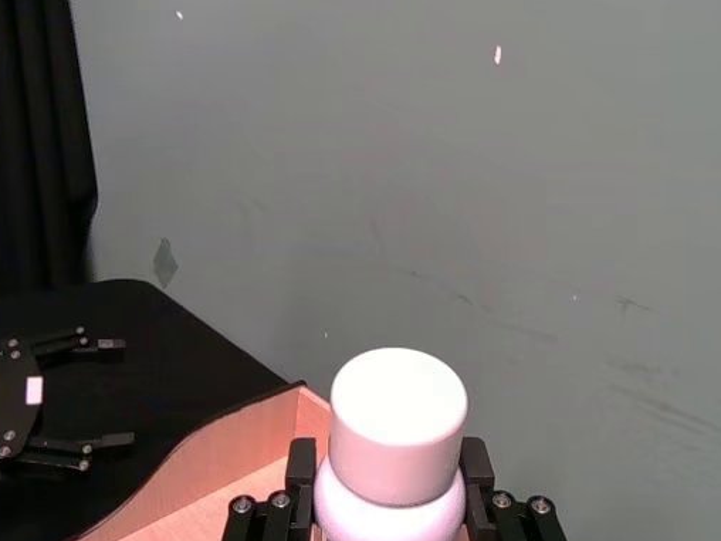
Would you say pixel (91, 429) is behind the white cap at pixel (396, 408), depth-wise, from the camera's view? yep
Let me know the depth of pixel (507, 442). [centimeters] Roughly 44.7 centimeters.
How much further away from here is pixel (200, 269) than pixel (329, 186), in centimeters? It's 20.6 centimeters farther away.
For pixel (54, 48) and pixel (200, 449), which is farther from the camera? Pixel (54, 48) is more distant.
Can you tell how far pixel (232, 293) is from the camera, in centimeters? Close to 70.1 centimeters.
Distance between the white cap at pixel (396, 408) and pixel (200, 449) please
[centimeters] Straight line: 23.5 centimeters.
